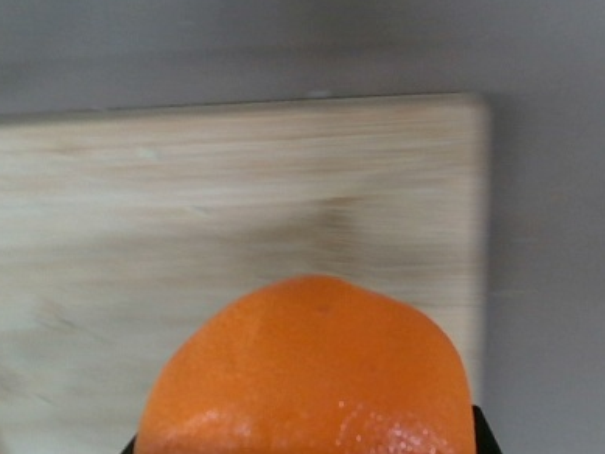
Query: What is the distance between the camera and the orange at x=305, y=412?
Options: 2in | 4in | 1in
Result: 4in
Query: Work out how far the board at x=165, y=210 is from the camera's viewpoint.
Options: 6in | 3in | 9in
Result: 9in
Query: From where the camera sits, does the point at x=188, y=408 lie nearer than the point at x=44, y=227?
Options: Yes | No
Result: Yes
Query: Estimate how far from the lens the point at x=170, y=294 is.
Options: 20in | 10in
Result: 10in
